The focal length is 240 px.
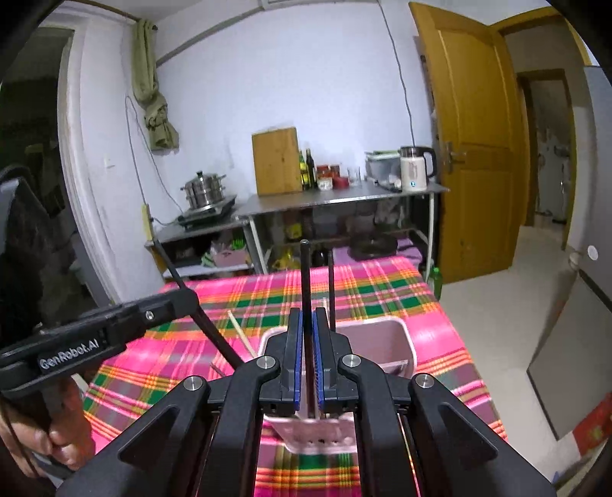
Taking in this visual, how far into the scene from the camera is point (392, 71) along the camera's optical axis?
1.16 metres

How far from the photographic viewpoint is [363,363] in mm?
79

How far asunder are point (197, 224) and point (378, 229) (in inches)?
45.05

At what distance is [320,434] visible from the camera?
190 millimetres

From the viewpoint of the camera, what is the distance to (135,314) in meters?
0.10

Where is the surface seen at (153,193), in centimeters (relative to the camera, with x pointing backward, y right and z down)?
(-133.8, -104.4, -43.7)

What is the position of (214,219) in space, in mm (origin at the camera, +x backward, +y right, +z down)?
(-1255, -514, -214)

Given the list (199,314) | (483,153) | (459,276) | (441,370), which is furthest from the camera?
(459,276)

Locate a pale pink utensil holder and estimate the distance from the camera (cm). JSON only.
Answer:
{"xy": [386, 335], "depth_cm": 23.5}

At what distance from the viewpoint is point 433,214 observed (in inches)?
46.29

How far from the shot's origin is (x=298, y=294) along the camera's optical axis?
1.764 feet

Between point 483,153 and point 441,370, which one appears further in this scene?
point 483,153

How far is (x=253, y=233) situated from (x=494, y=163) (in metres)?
1.61

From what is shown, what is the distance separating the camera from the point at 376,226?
151.7 cm

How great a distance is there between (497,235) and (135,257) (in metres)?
2.48

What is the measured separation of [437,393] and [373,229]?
1.53 m

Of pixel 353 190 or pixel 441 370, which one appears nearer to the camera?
pixel 441 370

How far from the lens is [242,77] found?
4.058 ft
